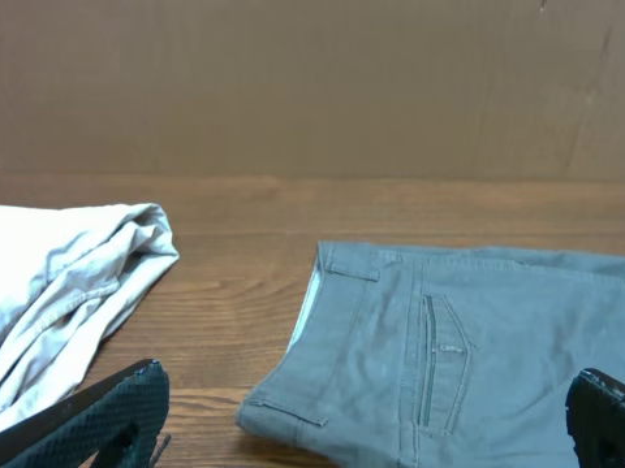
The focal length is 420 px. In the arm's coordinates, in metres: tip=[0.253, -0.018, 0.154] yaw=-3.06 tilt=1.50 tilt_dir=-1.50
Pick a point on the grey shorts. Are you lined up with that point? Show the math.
Grey shorts: pixel (445, 339)
Going straight down, the gripper lands: below the image
Gap right in the image ~ 0.072 m
Gap up in the image ~ 0.185 m
Image right, in the arm's axes = (cos(yaw), sin(yaw)) = (cos(-3.06), sin(-3.06)) = (-0.997, -0.082)
Image up, in the arm's axes = (-sin(yaw), cos(yaw)) = (0.082, -0.997)
Move = gap right * image right + gap up * image up = 0.072 * (-0.997, -0.082) + 0.185 * (0.082, -0.997) = (-0.057, -0.190) m
Goal = tip + move = (0.253, -0.018) + (-0.057, -0.190) = (0.196, -0.208) m
Distance to move = sqrt((-0.057)**2 + (-0.190)**2) = 0.198 m
Lined up (within 0.02 m)? 0.198 >= 0.02, so no
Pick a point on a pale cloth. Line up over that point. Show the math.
Pale cloth: pixel (59, 268)
Going straight down, the gripper lands: below the image
Gap right in the image ~ -0.221 m
Gap up in the image ~ 0.190 m
Image right, in the arm's axes = (cos(yaw), sin(yaw)) = (cos(-3.06), sin(-3.06)) = (-0.997, -0.082)
Image up, in the arm's axes = (-sin(yaw), cos(yaw)) = (0.082, -0.997)
Move = gap right * image right + gap up * image up = -0.221 * (-0.997, -0.082) + 0.190 * (0.082, -0.997) = (0.236, -0.171) m
Goal = tip + move = (0.253, -0.018) + (0.236, -0.171) = (0.489, -0.189) m
Distance to move = sqrt(0.236**2 + (-0.171)**2) = 0.291 m
Already lined up (within 0.02 m)? 0.291 >= 0.02, so no
